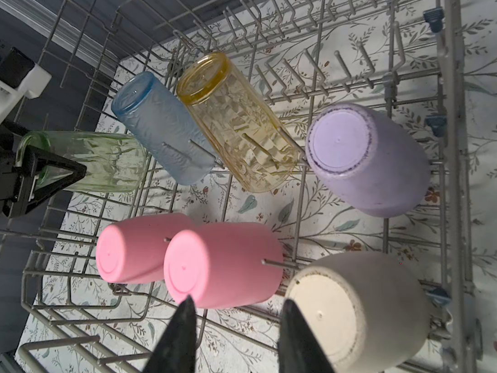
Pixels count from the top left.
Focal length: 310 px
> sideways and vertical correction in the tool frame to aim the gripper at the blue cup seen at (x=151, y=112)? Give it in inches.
Left: 4.2 inches and down: 1.8 inches.
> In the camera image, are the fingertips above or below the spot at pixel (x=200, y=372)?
Above.
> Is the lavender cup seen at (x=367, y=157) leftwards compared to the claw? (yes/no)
No.
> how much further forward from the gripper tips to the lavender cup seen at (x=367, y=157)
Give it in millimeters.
112 millimeters.
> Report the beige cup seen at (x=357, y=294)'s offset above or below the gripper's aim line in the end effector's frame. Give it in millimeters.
Down: 62 millimeters.
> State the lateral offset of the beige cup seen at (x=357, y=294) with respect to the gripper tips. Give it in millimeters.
Right: 67 millimeters.
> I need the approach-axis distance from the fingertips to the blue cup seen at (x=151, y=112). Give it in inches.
10.9 inches.
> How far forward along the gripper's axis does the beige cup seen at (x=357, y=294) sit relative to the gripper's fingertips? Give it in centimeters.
5.8 centimeters.
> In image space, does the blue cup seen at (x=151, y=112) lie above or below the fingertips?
Above.
